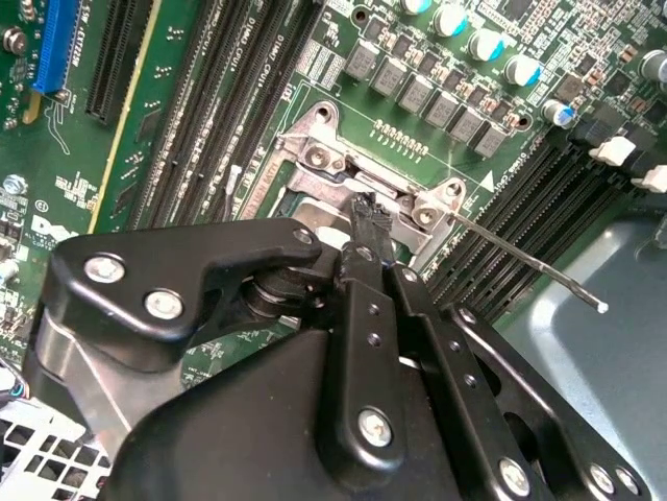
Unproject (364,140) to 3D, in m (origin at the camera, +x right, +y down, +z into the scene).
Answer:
(0.011, -0.039, 0.147)

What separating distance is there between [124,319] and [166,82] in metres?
0.092

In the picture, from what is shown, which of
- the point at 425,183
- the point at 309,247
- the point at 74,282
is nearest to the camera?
the point at 74,282

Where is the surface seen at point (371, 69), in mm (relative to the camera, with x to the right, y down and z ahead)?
(13, -58, 133)

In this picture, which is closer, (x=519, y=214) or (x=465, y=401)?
(x=465, y=401)

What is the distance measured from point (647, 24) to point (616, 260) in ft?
0.270

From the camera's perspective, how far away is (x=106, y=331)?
2.57 inches

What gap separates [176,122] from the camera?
0.143 meters

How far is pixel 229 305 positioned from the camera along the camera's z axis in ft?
0.345

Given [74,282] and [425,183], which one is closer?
[74,282]

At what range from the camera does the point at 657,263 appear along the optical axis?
145 millimetres

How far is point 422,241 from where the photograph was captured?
6.28 inches

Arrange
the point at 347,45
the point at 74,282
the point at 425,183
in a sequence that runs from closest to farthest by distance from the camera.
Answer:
the point at 74,282, the point at 347,45, the point at 425,183

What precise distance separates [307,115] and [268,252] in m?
0.063

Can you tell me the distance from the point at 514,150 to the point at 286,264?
9.6cm

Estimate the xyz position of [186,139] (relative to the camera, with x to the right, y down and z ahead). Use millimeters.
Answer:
(-52, -39, 146)

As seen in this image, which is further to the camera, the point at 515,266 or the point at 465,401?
the point at 515,266

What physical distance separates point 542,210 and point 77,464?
0.290m

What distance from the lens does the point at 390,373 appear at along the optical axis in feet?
0.252

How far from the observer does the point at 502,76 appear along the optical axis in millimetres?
135

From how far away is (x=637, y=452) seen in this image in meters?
0.123

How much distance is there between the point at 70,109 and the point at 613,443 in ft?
0.702

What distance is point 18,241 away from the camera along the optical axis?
173 mm
